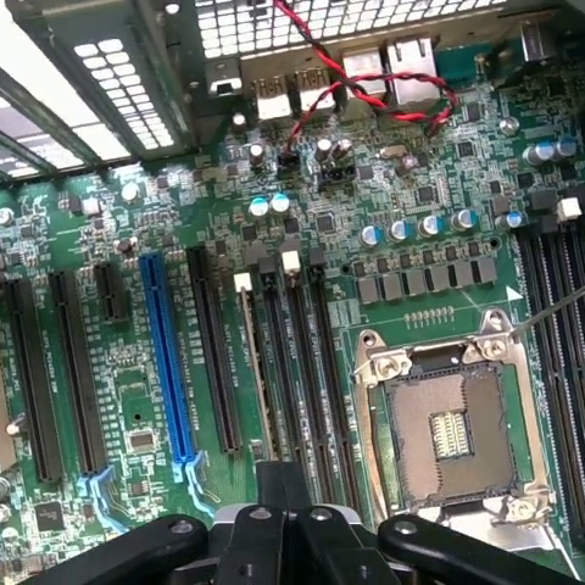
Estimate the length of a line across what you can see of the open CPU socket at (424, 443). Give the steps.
Physical size ≈ 7.8 cm
Edges: (364, 454), (537, 424)
Apparent size = √((537 − 364)² + (454 − 424)²) = 176 px
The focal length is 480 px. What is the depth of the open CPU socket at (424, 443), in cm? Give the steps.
Distance = focal length × physical size ÷ apparent size = 480 × 7.8 ÷ 176 = 21.3 cm
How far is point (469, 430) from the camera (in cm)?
21.0
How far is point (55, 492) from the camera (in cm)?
21.7
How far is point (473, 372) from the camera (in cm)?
21.0
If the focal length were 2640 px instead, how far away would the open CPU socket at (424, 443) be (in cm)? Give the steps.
Distance = focal length × physical size ÷ apparent size = 2640 × 7.8 ÷ 176 = 117.0 cm
